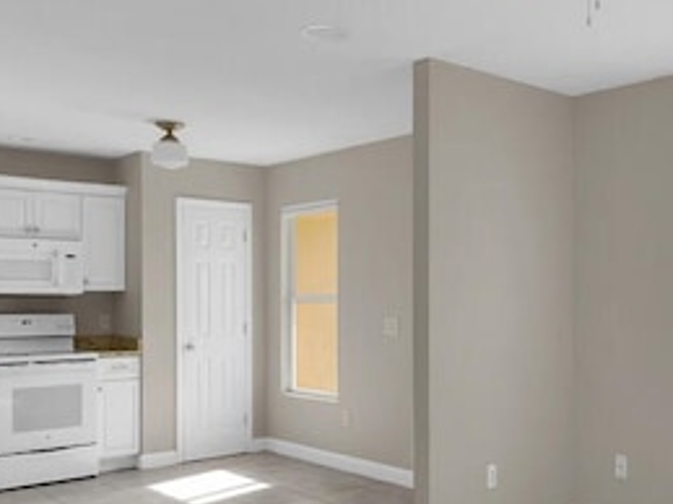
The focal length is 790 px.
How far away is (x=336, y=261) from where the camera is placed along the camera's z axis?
6.56 meters

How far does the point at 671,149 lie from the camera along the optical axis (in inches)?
160

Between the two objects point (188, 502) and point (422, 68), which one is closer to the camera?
point (422, 68)

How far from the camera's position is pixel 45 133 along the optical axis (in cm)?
625

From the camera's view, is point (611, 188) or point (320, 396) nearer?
point (611, 188)

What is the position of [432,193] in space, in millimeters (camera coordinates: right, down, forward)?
(496, -287, 3953)

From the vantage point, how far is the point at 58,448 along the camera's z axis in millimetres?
6226

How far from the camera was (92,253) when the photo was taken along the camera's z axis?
6835 mm

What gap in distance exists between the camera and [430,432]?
3882 mm

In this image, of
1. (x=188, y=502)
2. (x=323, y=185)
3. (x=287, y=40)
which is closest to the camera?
(x=287, y=40)

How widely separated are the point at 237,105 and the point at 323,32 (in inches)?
61.0

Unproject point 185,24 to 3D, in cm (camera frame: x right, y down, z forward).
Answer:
(-63, -99, 370)

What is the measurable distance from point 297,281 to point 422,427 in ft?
11.2

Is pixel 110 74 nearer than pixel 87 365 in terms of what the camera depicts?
Yes

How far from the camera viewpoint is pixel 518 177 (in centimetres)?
433

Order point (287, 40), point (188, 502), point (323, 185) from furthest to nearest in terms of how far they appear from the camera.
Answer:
point (323, 185) > point (188, 502) > point (287, 40)

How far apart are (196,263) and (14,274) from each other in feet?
4.42

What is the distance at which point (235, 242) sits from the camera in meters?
7.21

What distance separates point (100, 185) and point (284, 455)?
2737mm

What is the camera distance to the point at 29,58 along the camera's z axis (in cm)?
433

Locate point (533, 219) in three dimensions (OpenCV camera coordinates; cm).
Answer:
(114, -18, 441)

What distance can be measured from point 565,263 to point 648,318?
0.63 meters

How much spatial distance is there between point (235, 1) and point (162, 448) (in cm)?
440
